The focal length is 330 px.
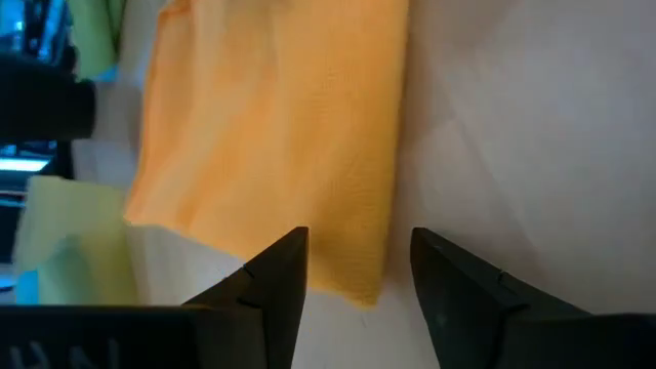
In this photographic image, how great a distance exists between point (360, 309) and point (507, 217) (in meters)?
0.07

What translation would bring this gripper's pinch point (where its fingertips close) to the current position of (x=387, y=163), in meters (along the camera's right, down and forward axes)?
(0.011, -0.028, 0.012)

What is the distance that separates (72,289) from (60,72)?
29.4cm

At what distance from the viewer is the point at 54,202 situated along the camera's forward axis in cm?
30.7

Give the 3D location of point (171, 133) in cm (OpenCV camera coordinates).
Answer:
(-11.2, -3.8, 23.3)

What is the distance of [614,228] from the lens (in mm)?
81

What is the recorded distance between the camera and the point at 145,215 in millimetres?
243

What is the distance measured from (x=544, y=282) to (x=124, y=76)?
0.40 metres

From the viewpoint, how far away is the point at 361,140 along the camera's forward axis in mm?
128

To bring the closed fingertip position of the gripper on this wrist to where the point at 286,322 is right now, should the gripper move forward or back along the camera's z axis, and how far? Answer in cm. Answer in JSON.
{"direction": "back", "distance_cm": 3.6}

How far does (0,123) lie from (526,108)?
19.40 inches

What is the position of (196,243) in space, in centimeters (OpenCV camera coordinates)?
(-9.2, 3.8, 22.6)

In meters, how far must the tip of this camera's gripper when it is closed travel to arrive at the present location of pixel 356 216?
0.02

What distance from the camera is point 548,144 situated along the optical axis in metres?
0.09

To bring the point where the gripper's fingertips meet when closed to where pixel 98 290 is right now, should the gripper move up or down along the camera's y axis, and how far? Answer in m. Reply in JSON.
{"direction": "down", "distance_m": 0.071}

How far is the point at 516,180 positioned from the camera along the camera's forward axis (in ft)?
0.31

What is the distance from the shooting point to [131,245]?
315 millimetres

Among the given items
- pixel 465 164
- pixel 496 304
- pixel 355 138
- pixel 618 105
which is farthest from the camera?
pixel 355 138

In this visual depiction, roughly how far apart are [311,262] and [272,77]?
3.71 inches

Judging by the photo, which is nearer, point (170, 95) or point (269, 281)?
point (269, 281)

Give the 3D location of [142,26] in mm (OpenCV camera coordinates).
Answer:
(-178, -153, 310)

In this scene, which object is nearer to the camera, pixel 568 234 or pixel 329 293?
pixel 568 234

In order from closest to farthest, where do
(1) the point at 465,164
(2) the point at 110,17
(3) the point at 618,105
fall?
1. (3) the point at 618,105
2. (1) the point at 465,164
3. (2) the point at 110,17

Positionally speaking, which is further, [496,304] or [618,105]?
[618,105]

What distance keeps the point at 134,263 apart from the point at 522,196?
1.076 feet

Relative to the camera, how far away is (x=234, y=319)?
0.05 m

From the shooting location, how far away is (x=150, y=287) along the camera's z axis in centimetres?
28.1
